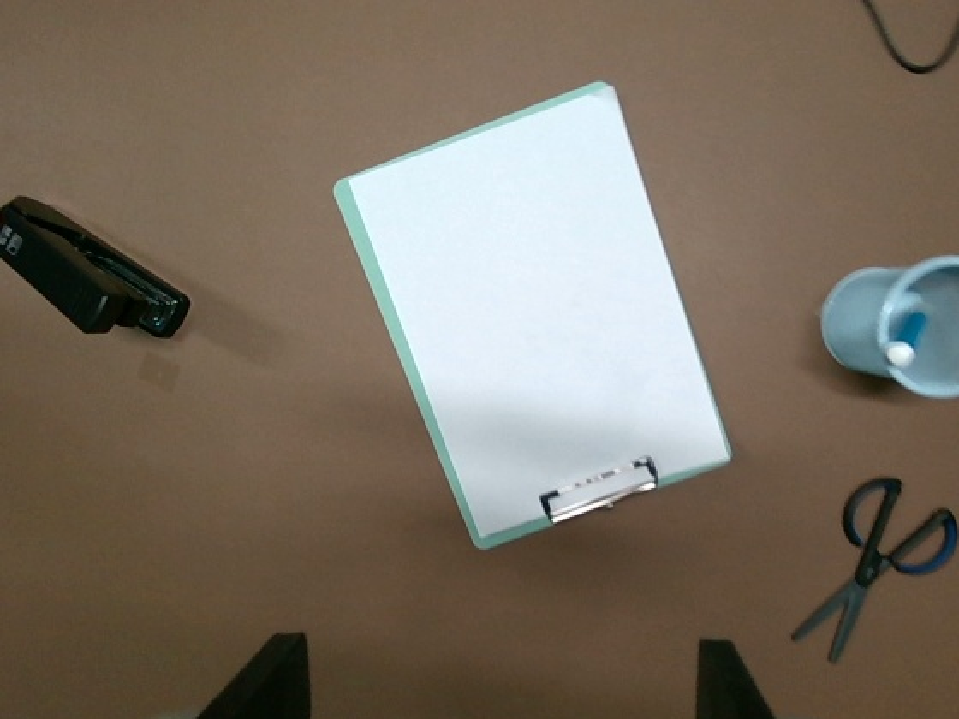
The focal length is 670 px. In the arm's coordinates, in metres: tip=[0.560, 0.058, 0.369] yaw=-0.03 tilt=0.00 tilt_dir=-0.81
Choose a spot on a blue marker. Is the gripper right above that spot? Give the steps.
Blue marker: at (899, 351)
Spot straight below the gripper: (533, 435)
Gap right in the picture ≈ 0.229 m
Gap up in the picture ≈ 0.067 m
Picture right, in the arm's axes = (cos(yaw), sin(yaw)) = (cos(-0.03), sin(-0.03)) = (1.000, -0.030)
Picture up, in the arm's axes = (-sin(yaw), cos(yaw)) = (0.030, 1.000)
Move = gap right · picture right + gap up · picture up = 0.229 · (1.000, -0.030) + 0.067 · (0.030, 1.000) = (0.231, 0.060) m
New position = tip + move = (0.560, 0.058) + (0.231, 0.060) = (0.791, 0.118) m
Length of the move = √(0.231² + 0.060²) = 0.239 m
Lined up (within 0.02 m)? 0.239 ≥ 0.02, so no
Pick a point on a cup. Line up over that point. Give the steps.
Cup: at (953, 300)
Spot straight below the gripper: (533, 435)
Gap right in the picture ≈ 0.298 m
Gap up in the picture ≈ 0.101 m
Picture right, in the arm's axes = (cos(yaw), sin(yaw)) = (cos(-0.03), sin(-0.03)) = (1.000, -0.030)
Picture up, in the arm's axes = (-sin(yaw), cos(yaw)) = (0.030, 1.000)
Move = gap right · picture right + gap up · picture up = 0.298 · (1.000, -0.030) + 0.101 · (0.030, 1.000) = (0.301, 0.092) m
New position = tip + move = (0.560, 0.058) + (0.301, 0.092) = (0.861, 0.150) m
Length of the move = √(0.301² + 0.092²) = 0.315 m
Lined up already (within 0.02 m)? 0.315 ≥ 0.02, so no
